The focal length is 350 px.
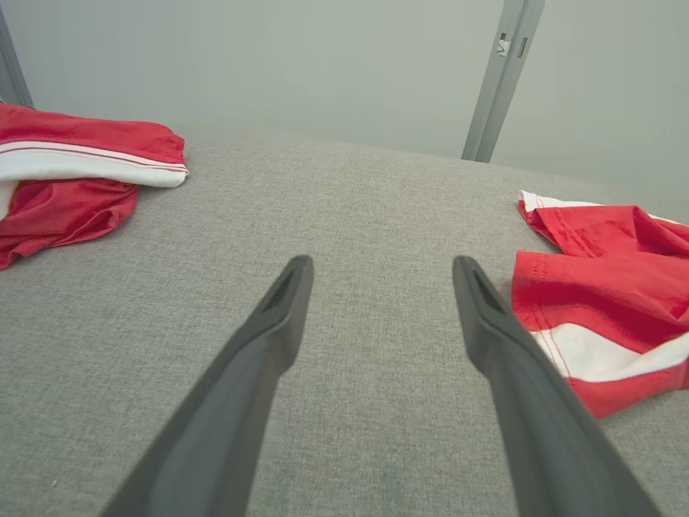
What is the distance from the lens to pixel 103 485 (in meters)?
0.153

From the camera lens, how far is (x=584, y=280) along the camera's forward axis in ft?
0.649

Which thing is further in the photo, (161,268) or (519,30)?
(519,30)

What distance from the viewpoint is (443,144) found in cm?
73.6

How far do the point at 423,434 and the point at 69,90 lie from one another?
3.196ft

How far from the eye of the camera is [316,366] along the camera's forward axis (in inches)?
7.66

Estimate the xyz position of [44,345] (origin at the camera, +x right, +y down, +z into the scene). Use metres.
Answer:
(-0.160, 0.047, 0.195)

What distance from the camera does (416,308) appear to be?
0.226 m

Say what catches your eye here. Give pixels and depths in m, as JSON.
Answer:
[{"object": "garment", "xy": [658, 287], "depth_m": 0.200}]

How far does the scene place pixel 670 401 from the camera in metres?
0.186

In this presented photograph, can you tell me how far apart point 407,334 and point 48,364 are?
7.58 inches

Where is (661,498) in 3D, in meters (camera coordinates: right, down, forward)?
(0.154, 0.118, 0.154)

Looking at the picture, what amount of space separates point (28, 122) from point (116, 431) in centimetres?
23.7

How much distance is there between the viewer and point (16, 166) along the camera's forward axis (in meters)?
0.226

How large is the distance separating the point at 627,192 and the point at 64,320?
576 mm

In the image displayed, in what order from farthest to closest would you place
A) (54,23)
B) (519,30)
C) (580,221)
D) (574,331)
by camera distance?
(54,23) > (519,30) > (580,221) > (574,331)

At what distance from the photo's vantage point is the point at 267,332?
0.262 ft

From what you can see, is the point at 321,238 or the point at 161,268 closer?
the point at 161,268
